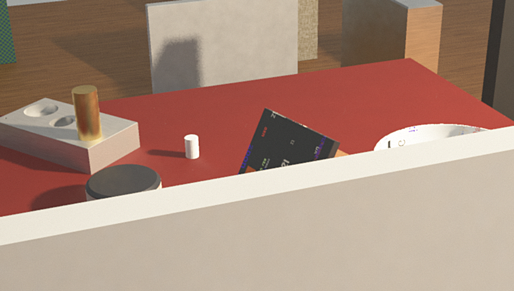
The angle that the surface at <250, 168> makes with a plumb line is 30°.
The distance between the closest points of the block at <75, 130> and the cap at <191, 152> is 7.0cm.
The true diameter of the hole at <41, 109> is 4.6cm.
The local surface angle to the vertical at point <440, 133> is 4°.
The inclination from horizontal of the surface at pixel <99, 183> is 0°.
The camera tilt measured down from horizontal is 26°.
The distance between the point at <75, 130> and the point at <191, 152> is 15.3cm.
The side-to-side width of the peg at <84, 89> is 3.0cm.
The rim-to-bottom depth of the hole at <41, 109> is 1.3cm.
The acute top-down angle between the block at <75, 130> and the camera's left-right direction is 33°.
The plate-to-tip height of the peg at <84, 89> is 6.3cm.
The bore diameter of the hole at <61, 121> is 3.2cm.
